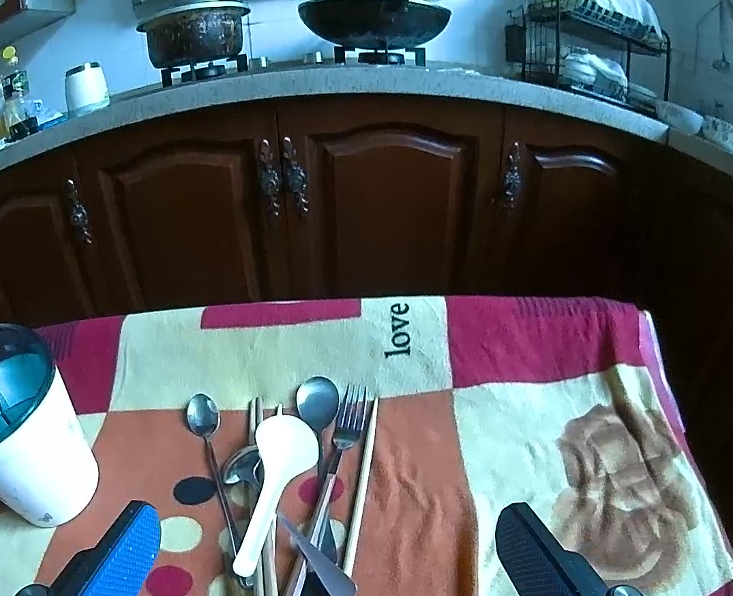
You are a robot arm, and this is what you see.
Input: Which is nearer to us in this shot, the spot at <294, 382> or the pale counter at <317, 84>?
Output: spot at <294, 382>
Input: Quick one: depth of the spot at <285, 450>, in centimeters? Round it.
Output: 31
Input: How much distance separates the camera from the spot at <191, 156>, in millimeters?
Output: 694
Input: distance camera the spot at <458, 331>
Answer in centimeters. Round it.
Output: 41
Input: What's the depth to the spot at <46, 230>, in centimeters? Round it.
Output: 71
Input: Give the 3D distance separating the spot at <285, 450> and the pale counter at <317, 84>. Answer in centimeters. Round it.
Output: 58
